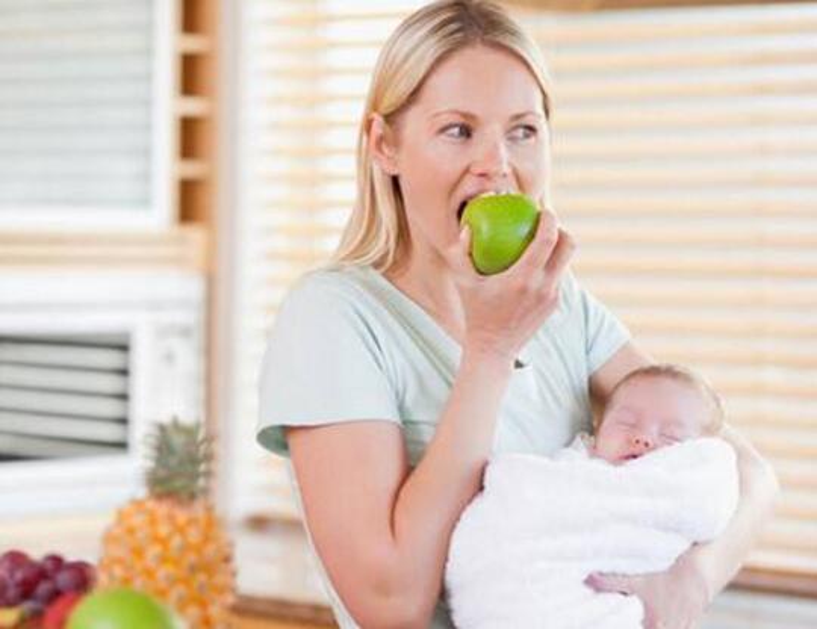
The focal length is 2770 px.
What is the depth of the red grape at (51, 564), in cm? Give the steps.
Opposite edges: (43, 571), (62, 556)
Real size ≈ 2.3 cm
Size in the image = √((62 − 43)² + (571 − 556)²) = 24 px
Distance = focal length × real size ÷ size in the image = 2770 × 2.3 ÷ 24 = 265.5 cm
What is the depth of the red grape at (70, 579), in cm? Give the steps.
Opposite edges: (53, 577), (92, 577)
Real size ≈ 3.7 cm
Size in the image = 92 − 53 = 39 px
Distance = focal length × real size ÷ size in the image = 2770 × 3.7 ÷ 39 = 262.8 cm
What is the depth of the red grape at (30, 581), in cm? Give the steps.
Opposite edges: (39, 563), (18, 594)
Real size ≈ 3.5 cm
Size in the image = √((39 − 18)² + (594 − 563)²) = 37 px
Distance = focal length × real size ÷ size in the image = 2770 × 3.5 ÷ 37 = 262.0 cm
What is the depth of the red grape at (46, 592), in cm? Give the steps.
Opposite edges: (33, 602), (54, 582)
Real size ≈ 2.7 cm
Size in the image = √((54 − 33)² + (602 − 582)²) = 29 px
Distance = focal length × real size ÷ size in the image = 2770 × 2.7 ÷ 29 = 257.9 cm
